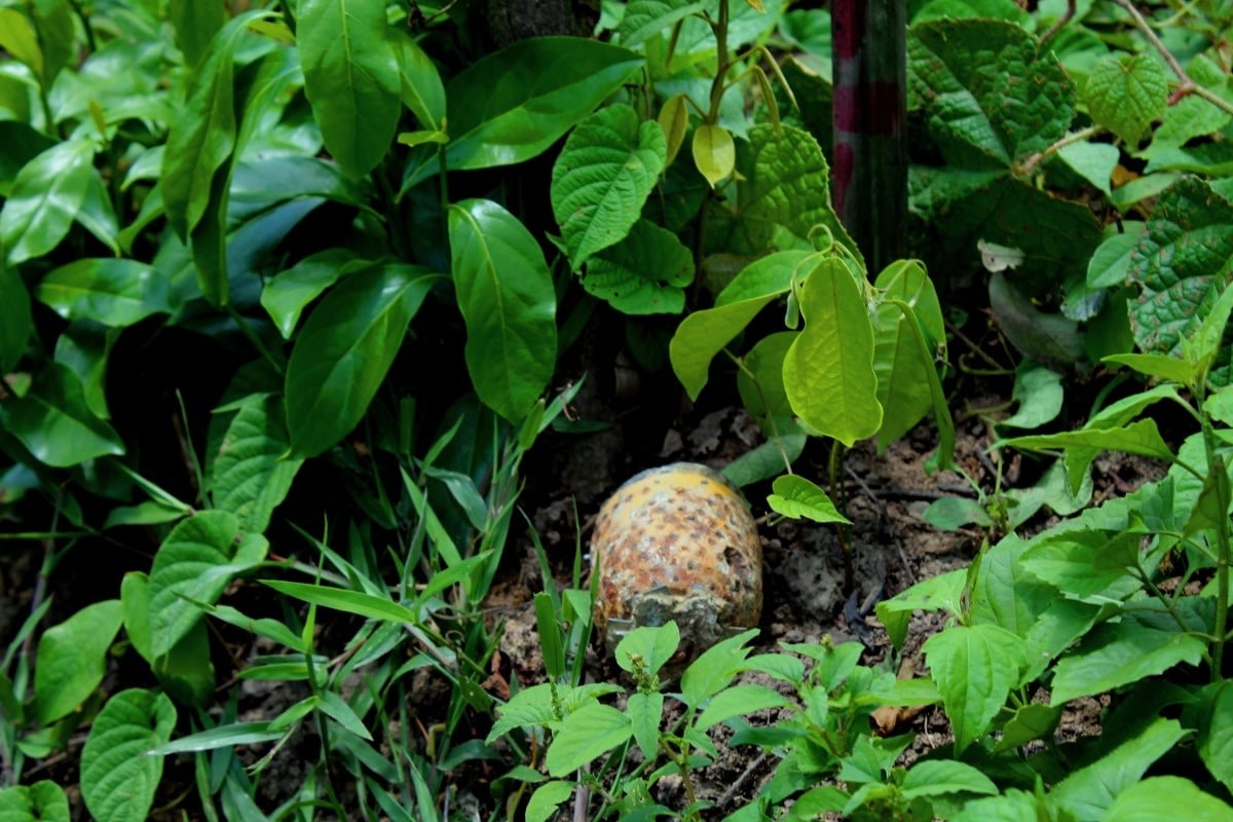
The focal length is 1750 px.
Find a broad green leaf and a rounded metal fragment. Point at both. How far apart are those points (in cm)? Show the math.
Broad green leaf: at (524, 101), depth ≈ 78.2 cm
Rounded metal fragment: at (677, 556), depth ≈ 69.2 cm
Offset across the image ≈ 20.7 cm
Depth offset = 78.2 − 69.2 = 9.0 cm
Distance = √(offset across the image² + depth offset²) = √(20.7² + 9.0²) = 22.6 cm
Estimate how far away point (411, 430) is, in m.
0.797
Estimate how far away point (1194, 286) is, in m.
0.720
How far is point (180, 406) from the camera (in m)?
0.866
